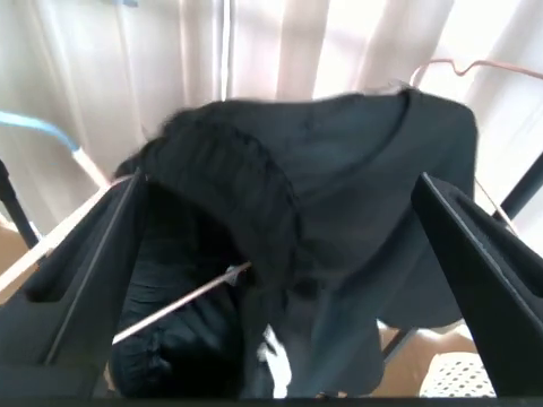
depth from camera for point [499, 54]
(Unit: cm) 63.4
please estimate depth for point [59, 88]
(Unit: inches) 31.8
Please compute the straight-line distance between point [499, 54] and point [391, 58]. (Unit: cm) 17.6
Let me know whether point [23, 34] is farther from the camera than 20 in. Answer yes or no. Yes
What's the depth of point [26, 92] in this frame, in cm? 82.6
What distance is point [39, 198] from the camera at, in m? 1.118
